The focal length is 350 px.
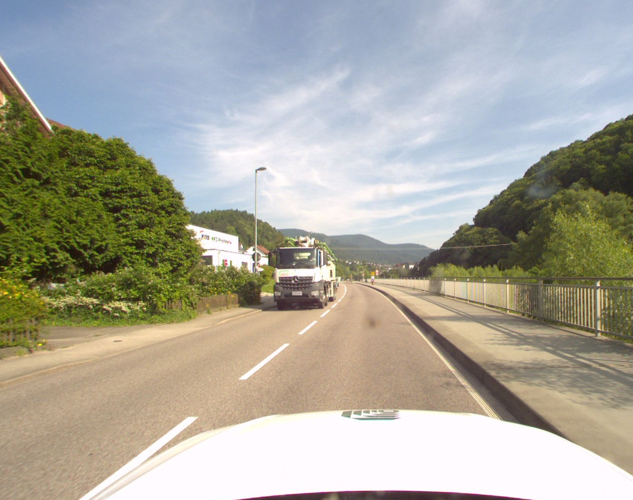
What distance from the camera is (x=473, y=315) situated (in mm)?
10824

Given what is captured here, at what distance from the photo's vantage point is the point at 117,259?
55.2 ft

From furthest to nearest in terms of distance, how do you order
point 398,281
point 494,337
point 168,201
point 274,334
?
point 398,281 > point 168,201 > point 274,334 > point 494,337

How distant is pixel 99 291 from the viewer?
44.9 ft

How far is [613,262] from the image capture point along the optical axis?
7.12m

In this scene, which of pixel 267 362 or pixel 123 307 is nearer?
pixel 267 362

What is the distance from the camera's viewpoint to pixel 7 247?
1348 centimetres

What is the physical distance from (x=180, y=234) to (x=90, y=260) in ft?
14.4

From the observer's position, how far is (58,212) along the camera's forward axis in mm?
15084

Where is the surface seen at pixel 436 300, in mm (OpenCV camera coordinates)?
(6406, 2633, 17861)

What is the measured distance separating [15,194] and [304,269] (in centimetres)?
1101

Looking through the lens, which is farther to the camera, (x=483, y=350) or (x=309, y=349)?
(x=309, y=349)

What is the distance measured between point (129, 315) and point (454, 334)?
11.2 metres

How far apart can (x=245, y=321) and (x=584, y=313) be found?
1092cm

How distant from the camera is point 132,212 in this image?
18.2 m

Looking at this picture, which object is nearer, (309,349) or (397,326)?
(309,349)

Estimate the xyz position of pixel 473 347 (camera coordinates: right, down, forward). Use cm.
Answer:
(290, 177, 606)

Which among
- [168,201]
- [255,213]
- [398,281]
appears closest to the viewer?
[168,201]

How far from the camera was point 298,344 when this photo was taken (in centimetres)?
830

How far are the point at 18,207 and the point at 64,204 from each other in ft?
5.19

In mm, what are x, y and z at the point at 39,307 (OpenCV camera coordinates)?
(-5776, 1253, 8358)

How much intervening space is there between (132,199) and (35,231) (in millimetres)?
4593

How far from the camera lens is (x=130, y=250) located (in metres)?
16.8
